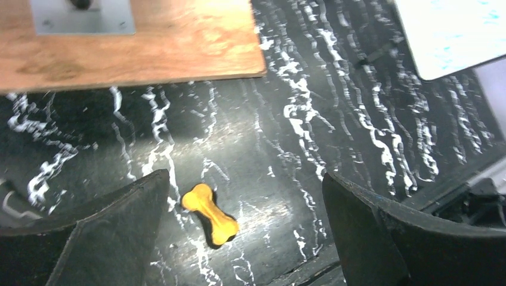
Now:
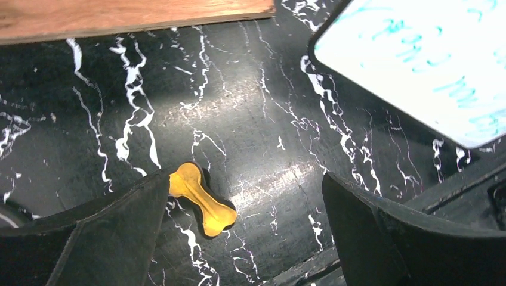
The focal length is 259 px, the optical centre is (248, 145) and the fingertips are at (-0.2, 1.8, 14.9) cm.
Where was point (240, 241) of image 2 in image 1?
[240, 251]
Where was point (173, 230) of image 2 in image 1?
[185, 242]
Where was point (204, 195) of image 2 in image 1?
[214, 209]
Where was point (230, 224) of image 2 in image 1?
[233, 235]
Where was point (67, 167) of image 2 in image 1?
[103, 186]
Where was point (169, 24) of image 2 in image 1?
[188, 79]
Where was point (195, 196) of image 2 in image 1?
[206, 211]
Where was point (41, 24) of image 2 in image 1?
[96, 76]
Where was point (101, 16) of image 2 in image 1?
[140, 72]
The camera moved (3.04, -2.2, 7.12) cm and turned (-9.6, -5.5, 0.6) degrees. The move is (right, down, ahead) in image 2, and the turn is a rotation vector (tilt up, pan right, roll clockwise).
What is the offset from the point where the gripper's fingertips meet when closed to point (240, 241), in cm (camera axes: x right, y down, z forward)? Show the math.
Same point in image 1: (240, 251)
Lens distortion: small
Corrected for the turn = (240, 251) rotated by (9.6, 5.5, -0.6) degrees = (266, 203)
Disparity in y = 203 - 241 = -38 px
Pixels from centre = 203 - 145 = 58 px
Depth = (focal length * move down - pixels from centre * move ahead) / disparity = (259 * (-2.2) - 58 * 7.12) / (-38) = (-569.8 - 412.96) / (-38) = -982.76 / (-38) = 25.9 cm
Right of the camera = (x - centre x) * depth / focal length = (240 - 248) * 25.9 / 259 = -0.8 cm
Down from the camera = (y - centre y) * depth / focal length = (241 - 145) * 25.9 / 259 = 9.6 cm
Offset = (right, down, depth) - fingertips = (-0.8, 9.6, 25.9) - (-0.2, 1.8, 14.9) = (-0.6, 7.8, 11.0) cm
Between the fingers? no
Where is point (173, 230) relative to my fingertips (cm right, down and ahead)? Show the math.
Same point in image 1: (185, 242)
Lens distortion: small
Corrected for the turn = (185, 242) rotated by (9.6, 5.5, -0.6) degrees = (214, 194)
Disparity in x = 214 - 173 = 41 px
Pixels from centre = 214 - 248 = -34 px
Depth = (focal length * move right - pixels from centre * move ahead) / disparity = (259 * 3.04 - (-34) * 7.12) / 41 = (787.36 - (-242.08)) / 41 = 1029.44 / 41 = 25.1 cm
Right of the camera = (x - centre x) * depth / focal length = (173 - 248) * 25.1 / 259 = -7.3 cm
Down from the camera = (y - centre y) * depth / focal length = (230 - 145) * 25.1 / 259 = 8.2 cm
Offset = (right, down, depth) - fingertips = (-7.3, 8.2, 25.1) - (-0.2, 1.8, 14.9) = (-7.1, 6.4, 10.2) cm
Between the fingers? no
